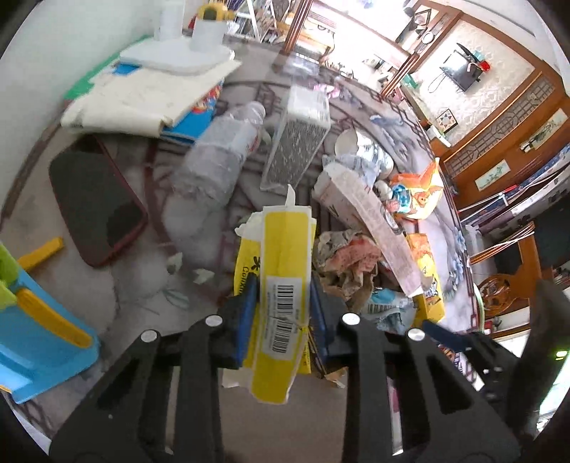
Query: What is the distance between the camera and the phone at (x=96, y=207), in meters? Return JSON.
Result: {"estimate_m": 0.160}
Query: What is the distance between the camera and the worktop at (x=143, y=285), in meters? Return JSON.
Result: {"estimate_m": 0.160}
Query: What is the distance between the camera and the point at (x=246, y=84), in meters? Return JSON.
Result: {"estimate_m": 0.333}
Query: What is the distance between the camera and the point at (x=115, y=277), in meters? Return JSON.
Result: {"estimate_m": 0.151}
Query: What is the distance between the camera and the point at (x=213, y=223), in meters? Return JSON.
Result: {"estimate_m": 0.211}
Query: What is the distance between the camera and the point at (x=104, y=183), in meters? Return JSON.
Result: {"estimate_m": 0.171}
